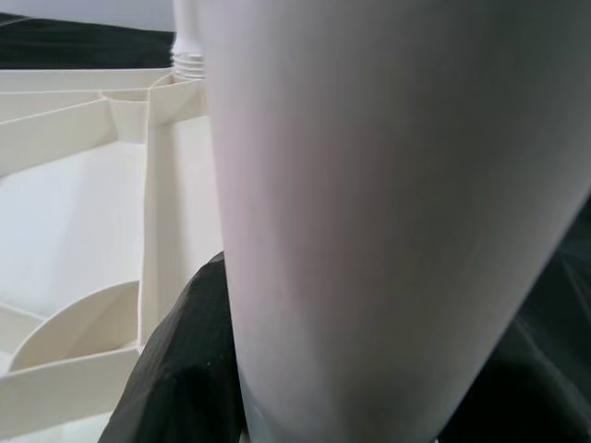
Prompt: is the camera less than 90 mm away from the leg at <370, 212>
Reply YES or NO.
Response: YES

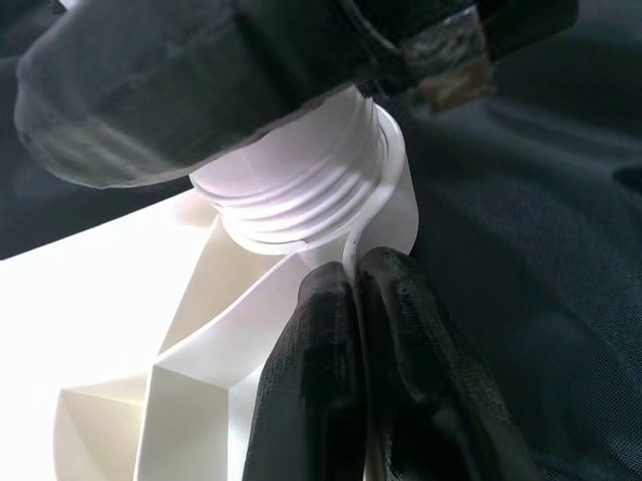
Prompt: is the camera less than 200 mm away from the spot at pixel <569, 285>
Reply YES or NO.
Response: YES

